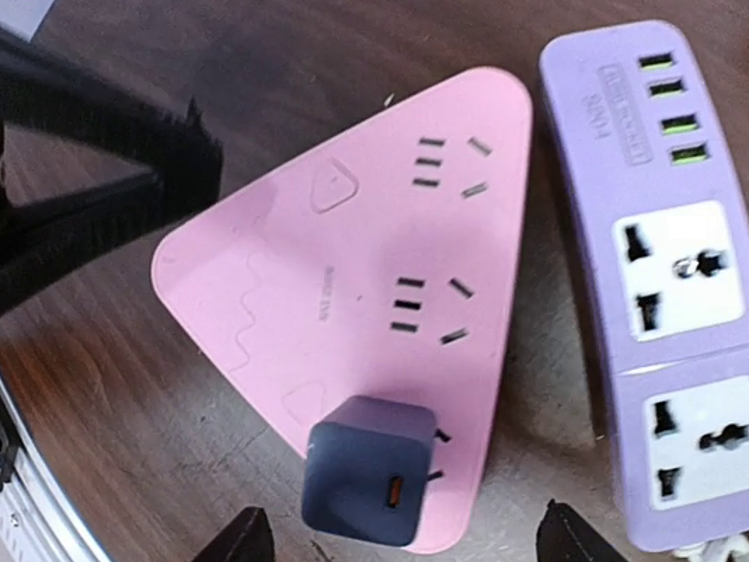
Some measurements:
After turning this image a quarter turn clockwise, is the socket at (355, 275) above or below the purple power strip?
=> Above.
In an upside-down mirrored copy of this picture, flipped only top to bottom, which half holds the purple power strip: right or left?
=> Right.
